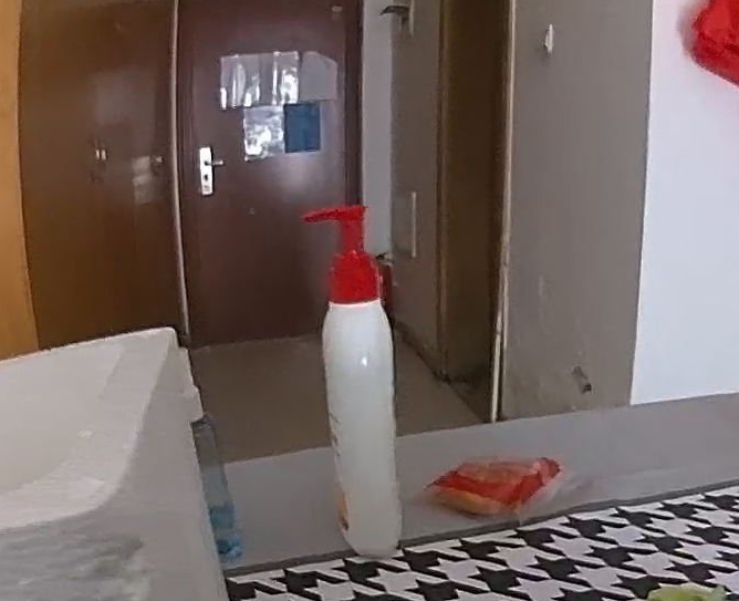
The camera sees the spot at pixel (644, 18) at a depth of 1.3 m.
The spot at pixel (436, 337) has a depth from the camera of 3.0 m.
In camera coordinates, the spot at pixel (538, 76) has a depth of 1.8 m.
